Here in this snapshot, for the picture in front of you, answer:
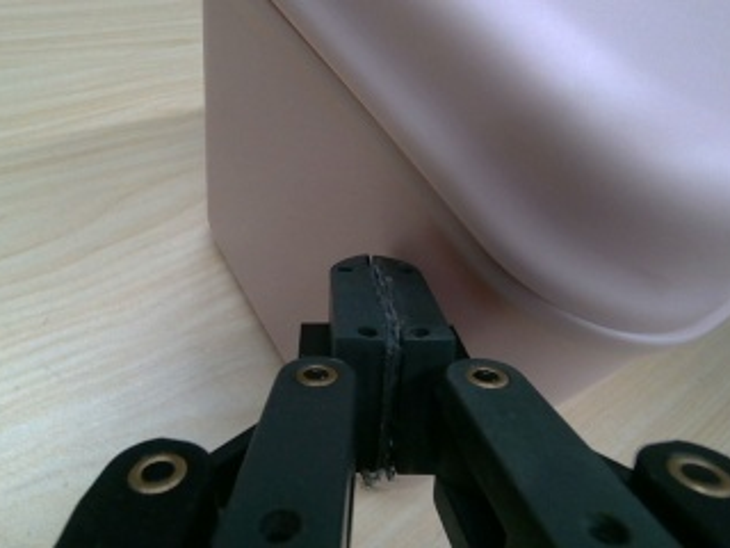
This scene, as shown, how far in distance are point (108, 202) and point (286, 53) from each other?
154 mm

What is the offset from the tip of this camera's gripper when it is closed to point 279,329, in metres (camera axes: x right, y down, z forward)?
(-0.035, 0.014, 0.076)

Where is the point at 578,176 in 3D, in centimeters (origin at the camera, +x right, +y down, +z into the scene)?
(3.0, -1.4, 7.1)

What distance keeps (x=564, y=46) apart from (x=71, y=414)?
7.06 inches

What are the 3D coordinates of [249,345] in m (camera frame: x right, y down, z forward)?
(-0.047, 0.029, 0.197)

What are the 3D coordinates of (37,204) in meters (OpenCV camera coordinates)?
(-0.147, -0.031, 0.211)

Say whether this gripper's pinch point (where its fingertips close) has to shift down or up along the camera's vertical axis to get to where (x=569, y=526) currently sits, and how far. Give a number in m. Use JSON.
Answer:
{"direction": "down", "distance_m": 0.017}

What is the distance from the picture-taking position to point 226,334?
0.197 metres

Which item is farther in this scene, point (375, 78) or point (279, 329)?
point (279, 329)

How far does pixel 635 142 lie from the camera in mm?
69

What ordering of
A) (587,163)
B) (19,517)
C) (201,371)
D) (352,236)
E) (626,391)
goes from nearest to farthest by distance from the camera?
(587,163) < (352,236) < (19,517) < (201,371) < (626,391)

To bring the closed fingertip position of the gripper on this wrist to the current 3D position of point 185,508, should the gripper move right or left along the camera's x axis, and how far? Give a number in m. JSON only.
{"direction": "left", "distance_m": 0.021}

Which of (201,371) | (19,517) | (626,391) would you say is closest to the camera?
(19,517)

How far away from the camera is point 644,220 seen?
76 millimetres

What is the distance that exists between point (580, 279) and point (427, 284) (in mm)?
30

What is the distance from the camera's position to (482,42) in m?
0.072

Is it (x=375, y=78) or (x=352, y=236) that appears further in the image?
(x=352, y=236)

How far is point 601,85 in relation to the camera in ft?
0.229

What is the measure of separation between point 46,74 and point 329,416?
11.54 inches

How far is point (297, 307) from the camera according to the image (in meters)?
0.173

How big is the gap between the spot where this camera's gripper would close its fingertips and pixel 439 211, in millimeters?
34

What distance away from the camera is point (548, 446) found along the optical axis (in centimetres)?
6.1

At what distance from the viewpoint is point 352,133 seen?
0.097 m

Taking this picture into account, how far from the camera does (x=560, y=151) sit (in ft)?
0.233

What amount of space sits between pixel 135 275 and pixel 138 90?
12.9 centimetres

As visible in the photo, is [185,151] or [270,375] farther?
[185,151]
